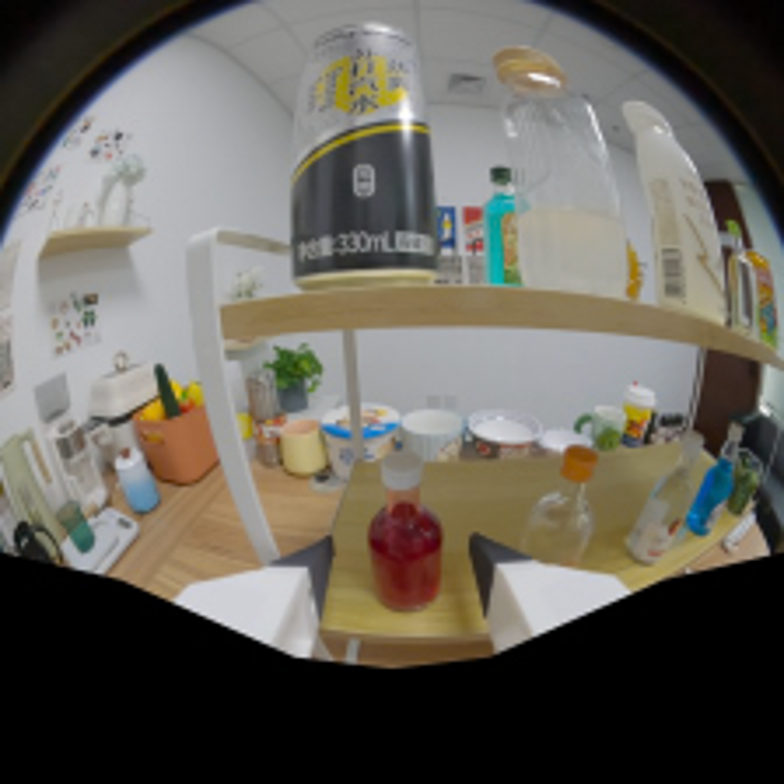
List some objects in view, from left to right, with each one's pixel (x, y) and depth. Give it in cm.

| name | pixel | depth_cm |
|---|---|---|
| orange basket | [180, 449] | 47.6 |
| green potted plant | [299, 372] | 127.9 |
| yellow cup | [302, 453] | 54.0 |
| red liquid bottle | [404, 540] | 12.5 |
| white ceramic bowl | [435, 435] | 50.8 |
| teal green bottle | [498, 215] | 18.1 |
| clear glass bottle | [558, 530] | 12.3 |
| white ceramic bowl | [561, 439] | 59.5 |

